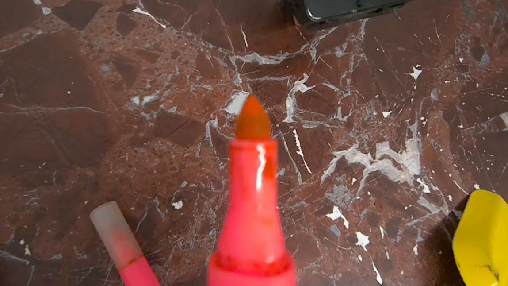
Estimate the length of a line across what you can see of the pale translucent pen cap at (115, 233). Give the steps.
Real size ≈ 3.5 cm
Opposite edges: (100, 205), (131, 263)
Size in the image = √((131 - 100)² + (263 - 205)²) = 66 px
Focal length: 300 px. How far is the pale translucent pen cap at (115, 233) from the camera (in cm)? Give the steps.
Depth = focal length · real size / size in the image = 300 · 3.5 / 66 = 15.9 cm
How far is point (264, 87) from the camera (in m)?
0.23
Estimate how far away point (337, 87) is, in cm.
23.6
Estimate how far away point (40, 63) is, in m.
0.20
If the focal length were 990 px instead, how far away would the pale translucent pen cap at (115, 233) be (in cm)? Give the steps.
Depth = focal length · real size / size in the image = 990 · 3.5 / 66 = 52.5 cm
